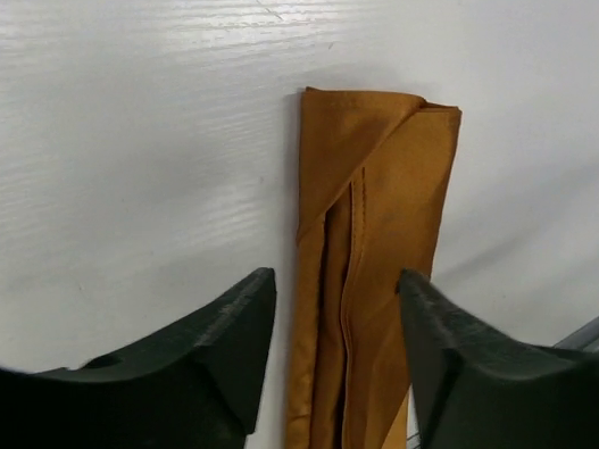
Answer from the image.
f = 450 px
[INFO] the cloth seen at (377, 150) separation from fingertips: 8 cm
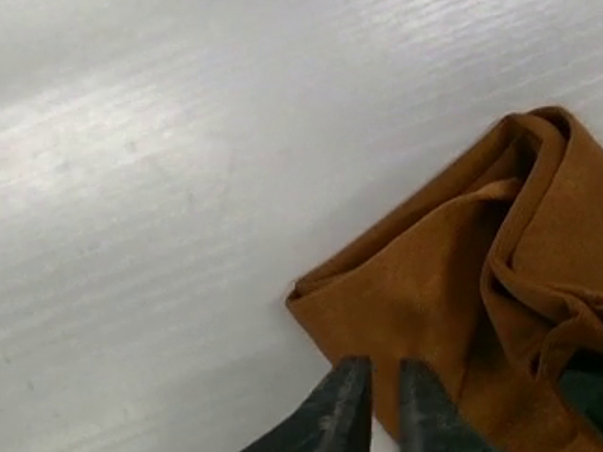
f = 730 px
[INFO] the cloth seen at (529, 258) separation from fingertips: 4 cm
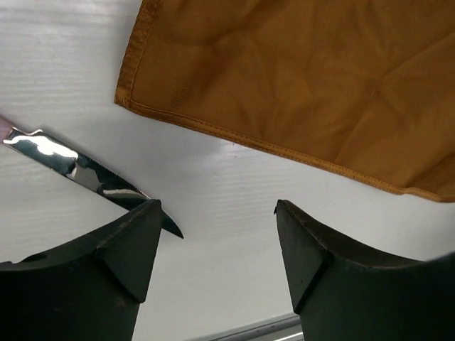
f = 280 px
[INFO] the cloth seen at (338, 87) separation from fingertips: 12 cm
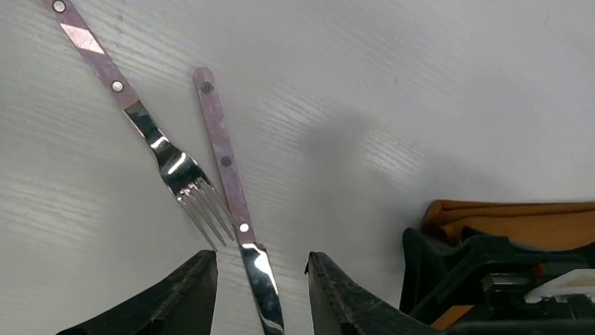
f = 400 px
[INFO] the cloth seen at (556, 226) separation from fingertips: 33 cm
